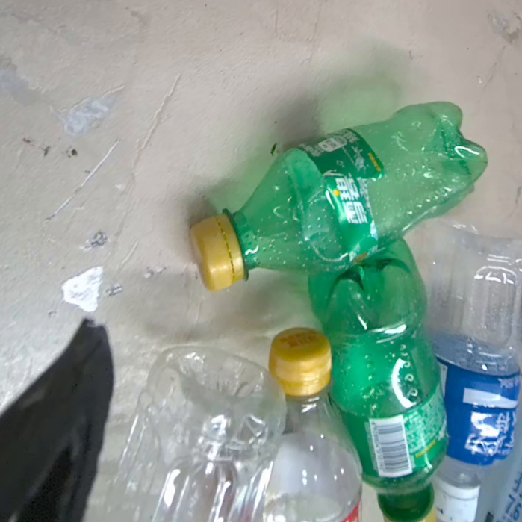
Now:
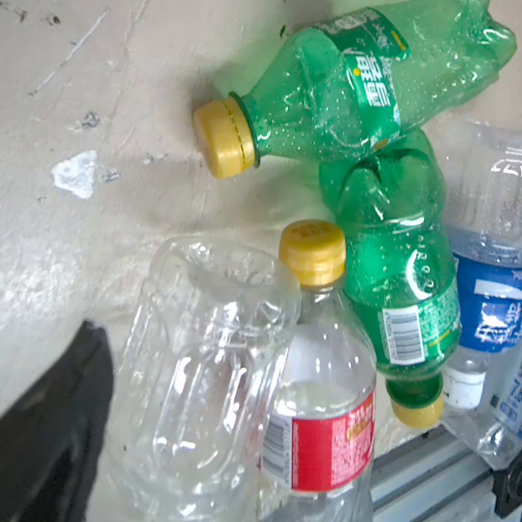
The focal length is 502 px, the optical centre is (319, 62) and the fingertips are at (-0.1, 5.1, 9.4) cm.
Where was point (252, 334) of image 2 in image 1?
[237, 447]
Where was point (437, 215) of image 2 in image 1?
[418, 323]
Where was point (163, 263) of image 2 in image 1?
[159, 375]
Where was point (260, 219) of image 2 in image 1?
[253, 327]
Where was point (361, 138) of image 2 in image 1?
[340, 253]
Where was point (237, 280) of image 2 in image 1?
[226, 392]
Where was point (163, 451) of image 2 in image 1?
out of view
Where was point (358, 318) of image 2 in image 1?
[345, 428]
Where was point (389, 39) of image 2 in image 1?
[366, 161]
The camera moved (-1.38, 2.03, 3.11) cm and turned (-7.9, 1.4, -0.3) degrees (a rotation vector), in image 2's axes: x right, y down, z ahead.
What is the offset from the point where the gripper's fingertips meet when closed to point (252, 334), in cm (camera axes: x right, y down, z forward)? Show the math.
Match in image 1: (237, 447)
Lens distortion: small
With the camera's turn undone = (237, 447) rotated by (7.9, -1.4, 0.3) degrees = (230, 348)
Shift in x = 230 − 252 = -22 px
Pixels from centre = 230 − 319 = -89 px
Depth = (focal length × move right − pixels from centre × move ahead) ÷ shift = (502 × (-1.38) − (-89) × 3.11) ÷ (-22) = (-692.76 − (-276.79)) ÷ (-22) = -415.97 ÷ (-22) = 18.9 cm
Right of the camera ≈ -2.5 cm
Down from the camera ≈ 9.6 cm
Offset = (right, down, depth) − fingertips = (-2.5, 9.6, 18.9) − (-0.1, 5.1, 9.4) = (-2.4, 4.5, 9.5) cm
Would closing now pinch that exact spot? no
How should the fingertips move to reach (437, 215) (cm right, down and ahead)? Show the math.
Match in image 1: (418, 323)
Lens distortion: small
With the camera's turn undone = (418, 323) rotated by (7.9, -1.4, 0.3) degrees = (399, 240)
Shift in x = 399 − 437 = -38 px
Pixels from centre = 399 − 319 = 80 px
Depth = (focal length × move right − pixels from centre × move ahead) ÷ shift = (502 × (-1.38) − 80 × 3.11) ÷ (-38) = (-692.76 − 248.8) ÷ (-38) = -941.56 ÷ (-38) = 24.8 cm
Right of the camera ≈ 5.9 cm
Down from the camera ≈ 7.1 cm
Offset = (right, down, depth) − fingertips = (5.9, 7.1, 24.8) − (-0.1, 5.1, 9.4) = (6.0, 2.0, 15.4) cm
Would closing now pinch that exact spot? no
